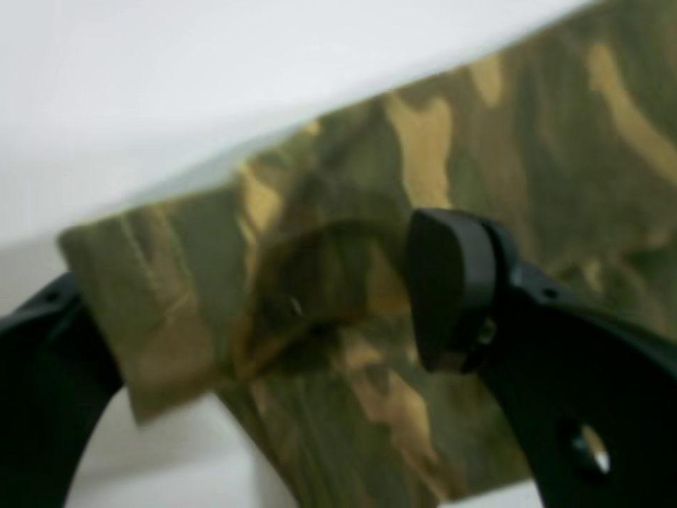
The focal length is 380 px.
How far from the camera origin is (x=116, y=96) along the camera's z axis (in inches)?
5.26

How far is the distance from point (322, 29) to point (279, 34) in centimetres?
1.5

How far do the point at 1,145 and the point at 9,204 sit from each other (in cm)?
2.2

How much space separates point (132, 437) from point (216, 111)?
0.137m

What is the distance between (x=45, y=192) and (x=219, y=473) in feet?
0.437

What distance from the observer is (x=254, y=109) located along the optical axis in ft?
0.450

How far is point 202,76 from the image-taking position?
0.440 ft

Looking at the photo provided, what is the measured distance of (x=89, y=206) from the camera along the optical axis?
0.139m

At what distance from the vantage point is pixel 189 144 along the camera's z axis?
0.451ft

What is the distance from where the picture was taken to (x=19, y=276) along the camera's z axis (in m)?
0.143

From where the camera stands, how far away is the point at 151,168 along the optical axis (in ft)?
0.452

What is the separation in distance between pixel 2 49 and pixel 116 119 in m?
0.049

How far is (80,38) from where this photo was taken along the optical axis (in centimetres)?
13.0

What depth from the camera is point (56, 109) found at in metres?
0.134

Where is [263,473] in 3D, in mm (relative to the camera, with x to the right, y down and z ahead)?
(-31, 91, 156)

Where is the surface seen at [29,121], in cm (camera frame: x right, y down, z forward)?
(-11.6, -5.0, 13.4)

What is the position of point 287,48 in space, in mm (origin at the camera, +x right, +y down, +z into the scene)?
(-18, -72, 134)

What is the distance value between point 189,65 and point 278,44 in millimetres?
33
